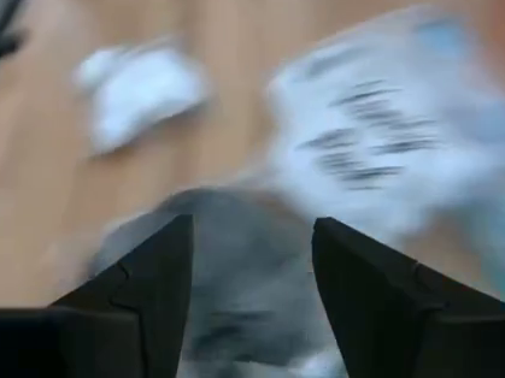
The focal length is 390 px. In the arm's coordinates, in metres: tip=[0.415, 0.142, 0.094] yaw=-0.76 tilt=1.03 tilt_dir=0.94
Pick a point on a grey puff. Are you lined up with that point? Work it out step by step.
Grey puff: at (241, 250)
Where the gripper would land if it went straight down: (278, 320)
Gap right in the picture ~ -0.014 m
Gap up in the picture ~ 0.032 m
Picture right, in the arm's axes = (cos(yaw), sin(yaw)) = (cos(-0.76), sin(-0.76)) = (0.725, -0.689)
Picture up, in the arm's axes = (-sin(yaw), cos(yaw)) = (0.689, 0.725)
Move = gap right * picture right + gap up * picture up = -0.014 * (0.725, -0.689) + 0.032 * (0.689, 0.725) = (0.012, 0.033) m
New position = tip + move = (0.415, 0.142) + (0.012, 0.033) = (0.427, 0.175) m
Distance to move = sqrt(0.012**2 + 0.033**2) = 0.035 m
Lined up (within 0.02 m)? 0.035 >= 0.02, so no
